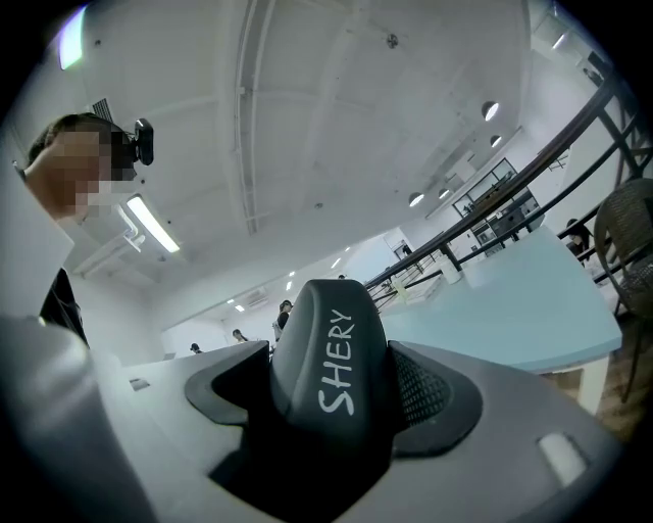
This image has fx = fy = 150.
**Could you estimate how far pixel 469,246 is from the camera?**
577 cm

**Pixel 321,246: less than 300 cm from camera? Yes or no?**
No

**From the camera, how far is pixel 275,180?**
282 cm

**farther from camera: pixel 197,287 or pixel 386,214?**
Pixel 386,214

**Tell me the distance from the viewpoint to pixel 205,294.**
292 cm

